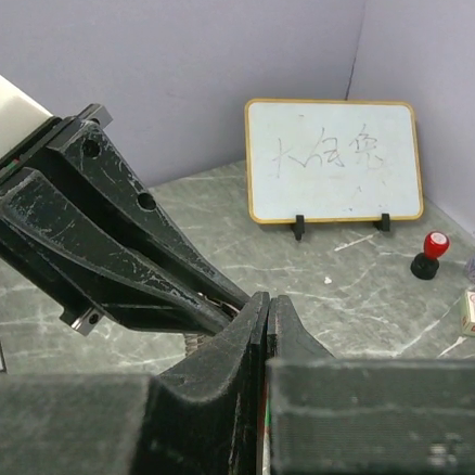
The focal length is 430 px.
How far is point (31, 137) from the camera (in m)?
0.180
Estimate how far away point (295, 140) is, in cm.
71.3
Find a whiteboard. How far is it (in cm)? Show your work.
Pixel: (326, 161)
Opposite edges: (247, 161), (416, 157)
Apparent size = sqrt((416 - 247)^2 + (161 - 157)^2) = 169 px
Real size: about 29.6 cm
Depth = focal length * real size / apparent size = 430 * 29.6 / 169 = 75.3 cm
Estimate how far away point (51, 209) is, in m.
0.171
